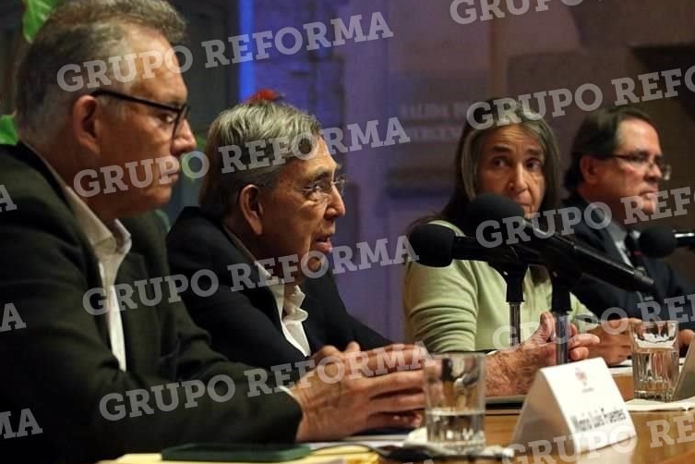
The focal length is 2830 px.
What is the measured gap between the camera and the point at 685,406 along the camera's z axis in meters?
4.52

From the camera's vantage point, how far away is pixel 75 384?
11.6ft

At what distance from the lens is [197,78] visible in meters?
10.8

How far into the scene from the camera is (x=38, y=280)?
3.71 meters

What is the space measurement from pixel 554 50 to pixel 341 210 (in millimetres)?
5754

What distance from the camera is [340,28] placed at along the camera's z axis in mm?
11079

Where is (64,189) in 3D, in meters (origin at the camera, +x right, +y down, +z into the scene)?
(-0.41, -0.06, 4.13)

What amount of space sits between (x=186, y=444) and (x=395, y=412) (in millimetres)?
348

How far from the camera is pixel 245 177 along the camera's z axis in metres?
5.81

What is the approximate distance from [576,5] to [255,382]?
25.6 feet

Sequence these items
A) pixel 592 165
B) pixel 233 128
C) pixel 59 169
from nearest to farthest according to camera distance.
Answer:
1. pixel 59 169
2. pixel 233 128
3. pixel 592 165

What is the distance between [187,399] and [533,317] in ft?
11.8

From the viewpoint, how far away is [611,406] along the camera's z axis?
3.54 meters

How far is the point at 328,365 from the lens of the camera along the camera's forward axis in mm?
3873

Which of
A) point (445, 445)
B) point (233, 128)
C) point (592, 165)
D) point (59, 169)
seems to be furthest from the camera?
point (592, 165)

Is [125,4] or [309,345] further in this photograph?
[309,345]

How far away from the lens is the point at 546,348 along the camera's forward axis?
4.83 meters

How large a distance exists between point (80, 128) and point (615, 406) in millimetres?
1061

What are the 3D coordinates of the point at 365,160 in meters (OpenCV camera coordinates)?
(0.07, -0.28, 11.25)

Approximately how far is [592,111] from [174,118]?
7.47m

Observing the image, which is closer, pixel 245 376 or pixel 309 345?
pixel 245 376

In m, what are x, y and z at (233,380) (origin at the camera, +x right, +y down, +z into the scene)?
(-0.18, 0.23, 4.42)

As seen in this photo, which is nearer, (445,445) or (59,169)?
(445,445)
